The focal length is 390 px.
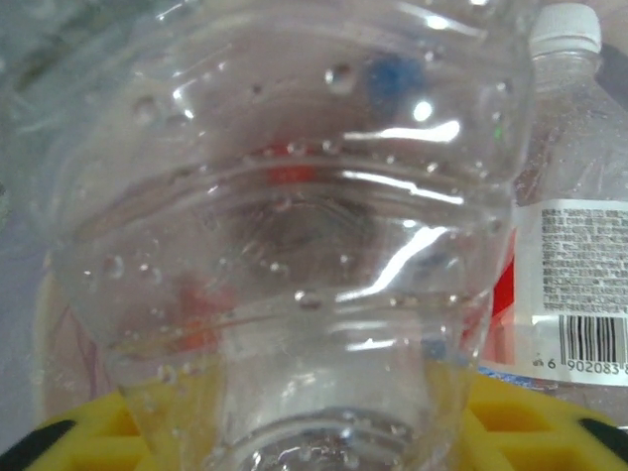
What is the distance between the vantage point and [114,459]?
5.8cm

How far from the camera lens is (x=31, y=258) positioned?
379mm

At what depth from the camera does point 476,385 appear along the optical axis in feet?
0.241

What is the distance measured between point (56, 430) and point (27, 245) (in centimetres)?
40.0

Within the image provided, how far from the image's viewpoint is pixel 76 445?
5.8cm

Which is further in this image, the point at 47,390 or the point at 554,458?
the point at 47,390

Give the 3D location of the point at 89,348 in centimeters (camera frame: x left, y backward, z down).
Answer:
(21.7, -37.6, 10.9)

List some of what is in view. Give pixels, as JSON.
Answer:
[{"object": "bottle", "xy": [294, 245]}]

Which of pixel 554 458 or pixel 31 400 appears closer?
pixel 554 458

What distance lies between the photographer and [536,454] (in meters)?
0.056

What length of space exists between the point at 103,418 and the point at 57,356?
1.260 feet

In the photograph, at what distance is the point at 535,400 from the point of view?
0.067 meters

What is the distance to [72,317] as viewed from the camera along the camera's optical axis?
0.377 metres

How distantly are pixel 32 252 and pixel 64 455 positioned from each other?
0.404 metres

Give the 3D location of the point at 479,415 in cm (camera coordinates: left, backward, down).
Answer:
(-3.0, -6.9, 3.2)

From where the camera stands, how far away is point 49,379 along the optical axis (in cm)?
37.1

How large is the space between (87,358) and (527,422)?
0.412 meters
